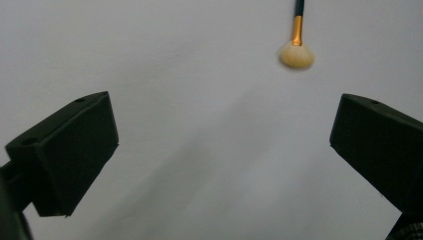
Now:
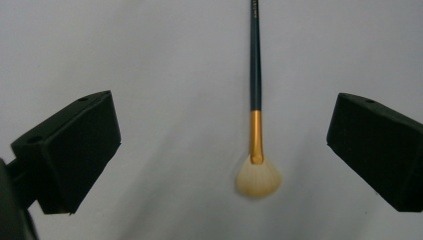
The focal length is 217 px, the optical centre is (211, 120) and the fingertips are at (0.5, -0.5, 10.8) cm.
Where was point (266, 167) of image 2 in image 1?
[304, 49]
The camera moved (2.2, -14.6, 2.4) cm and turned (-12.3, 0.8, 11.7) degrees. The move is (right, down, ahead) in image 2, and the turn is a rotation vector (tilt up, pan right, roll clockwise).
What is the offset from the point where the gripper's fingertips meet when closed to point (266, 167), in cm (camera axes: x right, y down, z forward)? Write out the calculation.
Same point in image 1: (304, 49)
Lens distortion: small
With the camera's turn undone = (304, 49) rotated by (12.3, -0.8, -11.7) degrees = (288, -26)
Parallax in y = -26 - 167 = -193 px
Pixels from centre = -26 - 120 = -146 px
Depth = (focal length × move down - pixels from centre × move ahead) / parallax = (217 × (-14.6) - (-146) × 2.4) / (-193) = (-3168.2 - (-350.4)) / (-193) = -2817.8 / (-193) = 14.6 cm
Right of the camera = (x - centre x) × depth / focal length = (266 - 211) × 14.6 / 217 = 3.7 cm
Down from the camera = (y - centre y) × depth / focal length = (167 - 120) × 14.6 / 217 = 3.2 cm
Offset = (right, down, depth) - fingertips = (3.7, 3.2, 14.6) - (0.5, -0.5, 10.8) = (3.2, 3.7, 3.8) cm
Between the fingers? no
